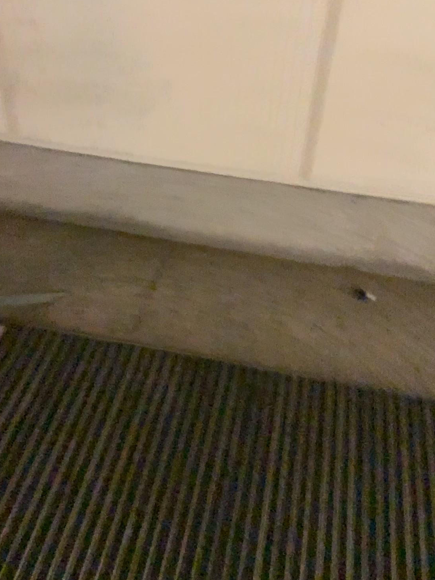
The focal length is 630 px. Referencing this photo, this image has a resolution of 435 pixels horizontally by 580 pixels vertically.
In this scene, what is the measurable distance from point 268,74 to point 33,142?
76 cm

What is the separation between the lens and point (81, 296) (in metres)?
1.92

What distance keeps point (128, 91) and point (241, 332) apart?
757mm

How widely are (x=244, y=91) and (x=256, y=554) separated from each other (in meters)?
1.17

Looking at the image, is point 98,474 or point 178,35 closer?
point 98,474

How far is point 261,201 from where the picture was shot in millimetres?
1973

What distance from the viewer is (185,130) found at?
1846 millimetres

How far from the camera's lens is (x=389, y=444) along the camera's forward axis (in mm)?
1587

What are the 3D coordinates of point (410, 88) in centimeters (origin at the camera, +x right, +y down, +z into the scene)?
(51, -53, 165)

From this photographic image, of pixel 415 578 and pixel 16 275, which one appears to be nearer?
pixel 415 578

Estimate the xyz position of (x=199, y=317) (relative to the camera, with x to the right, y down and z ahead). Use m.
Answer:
(-0.05, 0.08, 1.88)

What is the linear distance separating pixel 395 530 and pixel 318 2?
1.26 metres

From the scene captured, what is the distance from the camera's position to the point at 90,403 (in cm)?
164

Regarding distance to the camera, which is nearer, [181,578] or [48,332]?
[181,578]

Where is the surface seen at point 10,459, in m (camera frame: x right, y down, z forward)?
(-0.48, 0.40, 1.51)

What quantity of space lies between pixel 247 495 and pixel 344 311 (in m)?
0.68

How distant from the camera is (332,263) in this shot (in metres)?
2.07

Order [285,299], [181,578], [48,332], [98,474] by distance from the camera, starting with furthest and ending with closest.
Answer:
[285,299], [48,332], [98,474], [181,578]

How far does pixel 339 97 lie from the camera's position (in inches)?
67.0

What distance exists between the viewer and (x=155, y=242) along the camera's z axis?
212 cm

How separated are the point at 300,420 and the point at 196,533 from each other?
15.6 inches

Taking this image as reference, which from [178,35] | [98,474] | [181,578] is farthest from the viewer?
[178,35]

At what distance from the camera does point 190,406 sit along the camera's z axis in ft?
5.42
